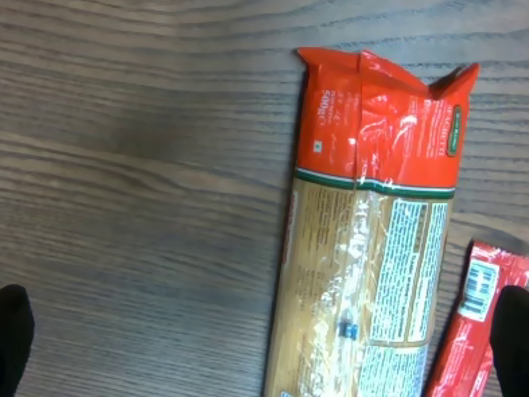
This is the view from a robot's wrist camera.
fingertips to the red stick sachet at (501, 269) along approach axis ... 0.119 m.
left/right shift for the red stick sachet at (501, 269) ... Right by 0.137 m.
